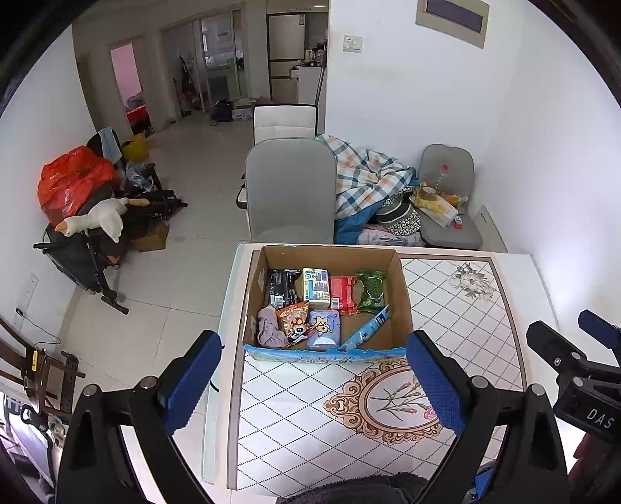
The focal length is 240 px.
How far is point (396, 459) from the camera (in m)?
0.355
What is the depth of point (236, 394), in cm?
44.3
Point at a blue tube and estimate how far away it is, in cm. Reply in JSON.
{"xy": [367, 330], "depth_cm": 48.7}
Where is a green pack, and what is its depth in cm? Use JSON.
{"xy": [372, 292], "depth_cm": 53.0}
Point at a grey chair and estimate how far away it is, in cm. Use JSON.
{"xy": [291, 194], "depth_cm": 95.9}
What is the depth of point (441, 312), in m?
0.558
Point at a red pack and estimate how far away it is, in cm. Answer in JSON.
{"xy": [344, 294], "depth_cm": 55.1}
